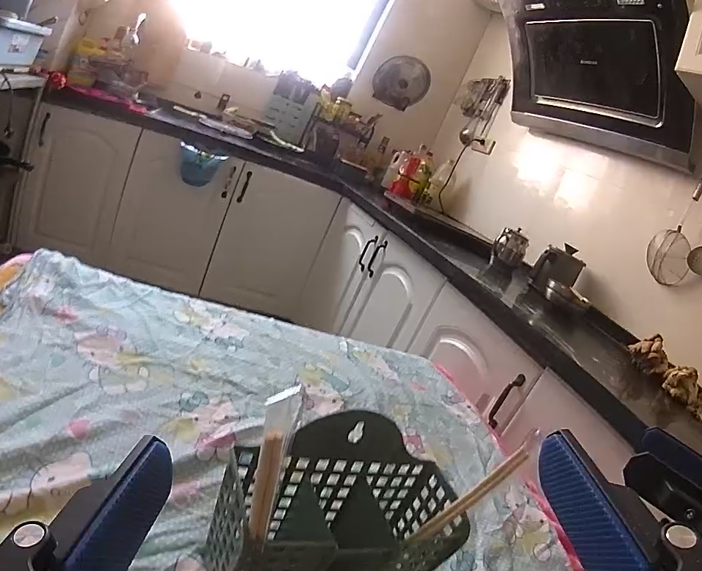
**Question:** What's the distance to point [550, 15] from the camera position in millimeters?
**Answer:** Point [550, 15] sits 1294 mm from the camera.

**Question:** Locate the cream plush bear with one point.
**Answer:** This photo doesn't show any cream plush bear.

